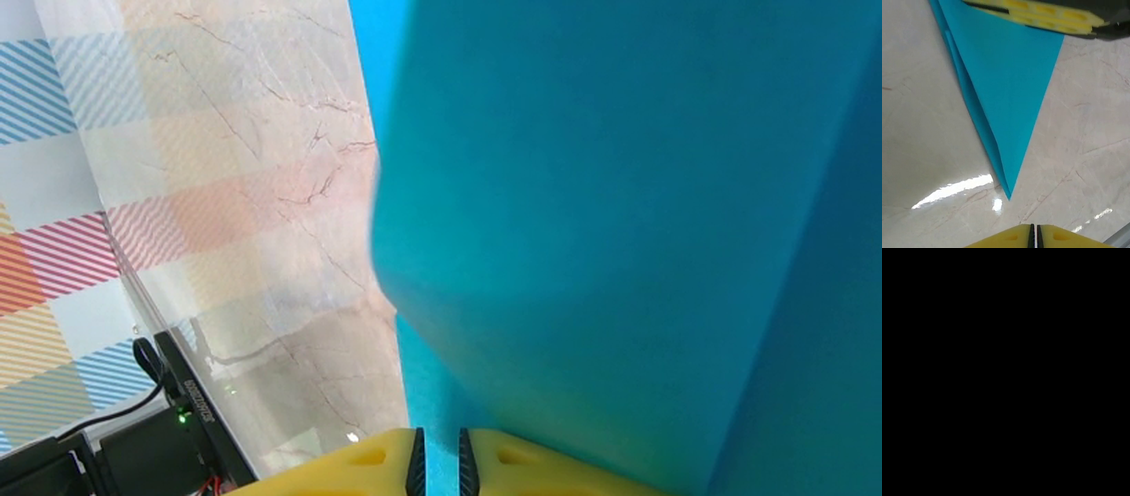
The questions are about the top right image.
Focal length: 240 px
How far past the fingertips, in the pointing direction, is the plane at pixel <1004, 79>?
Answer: 65 millimeters
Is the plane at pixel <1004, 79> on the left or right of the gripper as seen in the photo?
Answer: left
